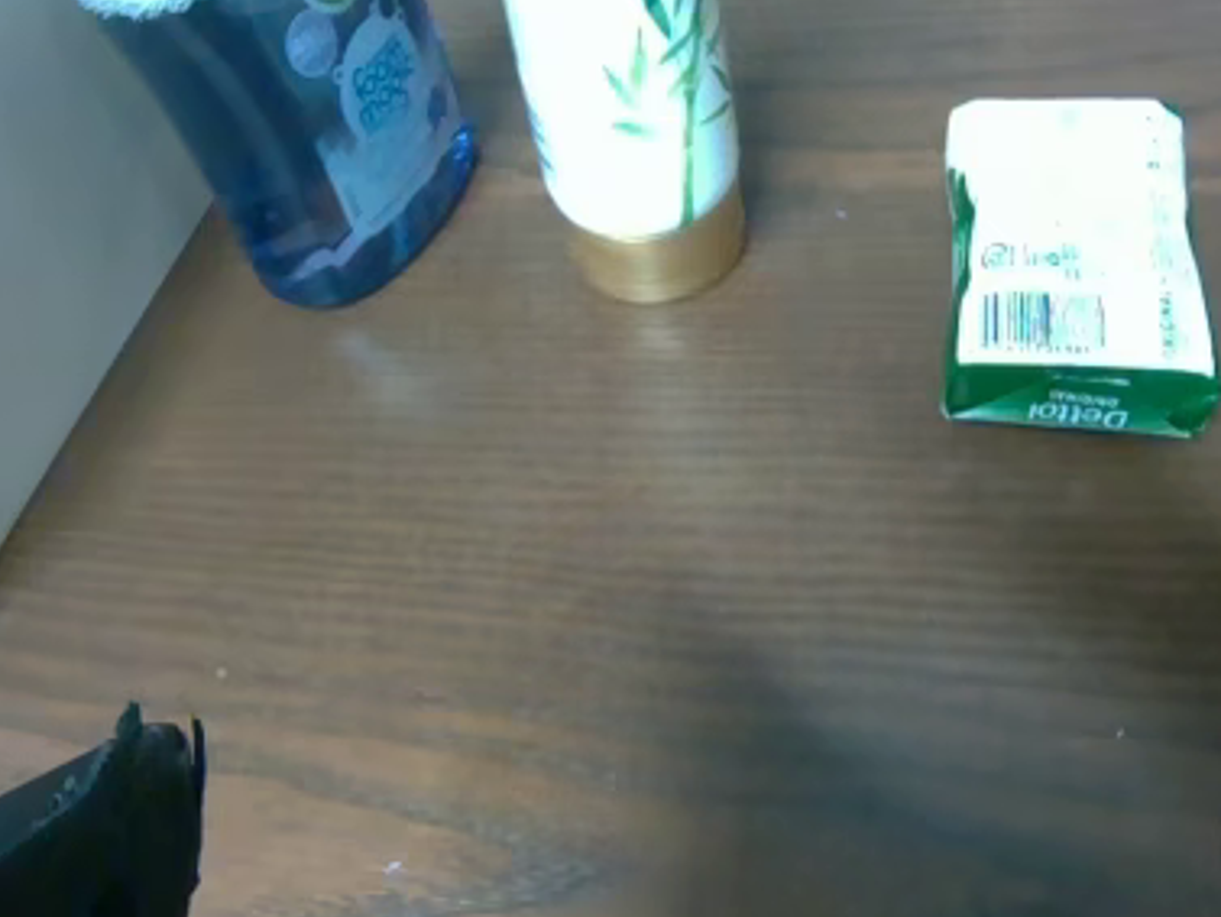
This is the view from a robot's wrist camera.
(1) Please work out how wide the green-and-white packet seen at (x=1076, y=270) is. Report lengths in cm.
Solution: 5.3cm
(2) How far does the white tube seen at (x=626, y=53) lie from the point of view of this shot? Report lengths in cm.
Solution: 21.7cm
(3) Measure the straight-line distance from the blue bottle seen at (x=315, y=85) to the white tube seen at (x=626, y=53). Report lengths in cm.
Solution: 7.8cm
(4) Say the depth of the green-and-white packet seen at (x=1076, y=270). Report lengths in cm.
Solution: 23.1cm
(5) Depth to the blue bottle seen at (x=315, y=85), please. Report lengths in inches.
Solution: 9.6in
